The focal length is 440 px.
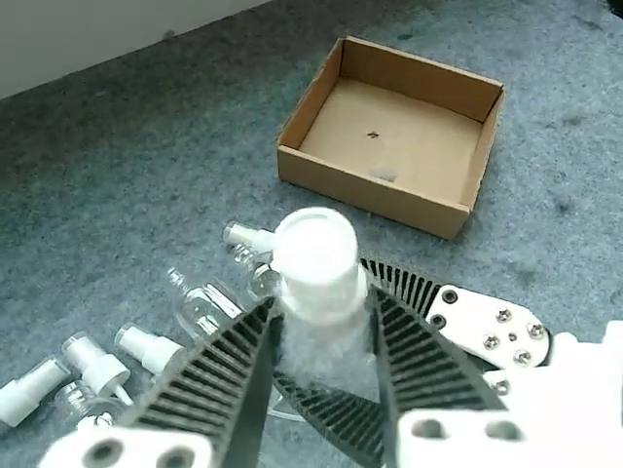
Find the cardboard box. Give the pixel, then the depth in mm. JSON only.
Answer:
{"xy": [370, 194], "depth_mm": 338}

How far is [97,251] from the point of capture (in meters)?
0.334

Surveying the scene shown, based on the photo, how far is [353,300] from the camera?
0.383 ft

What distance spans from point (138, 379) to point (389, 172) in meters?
0.251

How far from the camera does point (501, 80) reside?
446 millimetres

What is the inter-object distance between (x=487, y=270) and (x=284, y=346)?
0.254 meters

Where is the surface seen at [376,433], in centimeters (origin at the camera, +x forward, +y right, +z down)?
(15.0, 2.2, 6.8)

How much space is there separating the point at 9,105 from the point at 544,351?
468 mm

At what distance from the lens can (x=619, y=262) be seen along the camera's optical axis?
34.2cm

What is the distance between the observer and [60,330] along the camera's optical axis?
0.302 m

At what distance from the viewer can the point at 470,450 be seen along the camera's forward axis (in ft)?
0.225

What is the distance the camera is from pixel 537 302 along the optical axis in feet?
1.063

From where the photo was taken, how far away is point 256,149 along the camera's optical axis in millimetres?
390

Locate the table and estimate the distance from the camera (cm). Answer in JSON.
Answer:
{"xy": [147, 165], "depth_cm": 37.6}

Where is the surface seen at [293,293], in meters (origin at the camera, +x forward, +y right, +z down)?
(0.112, -0.005, 0.016)

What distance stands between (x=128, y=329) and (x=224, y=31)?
0.332 metres

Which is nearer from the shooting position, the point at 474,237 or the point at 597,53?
the point at 474,237

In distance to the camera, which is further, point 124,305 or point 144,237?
point 144,237

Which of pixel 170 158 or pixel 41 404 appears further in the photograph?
pixel 170 158
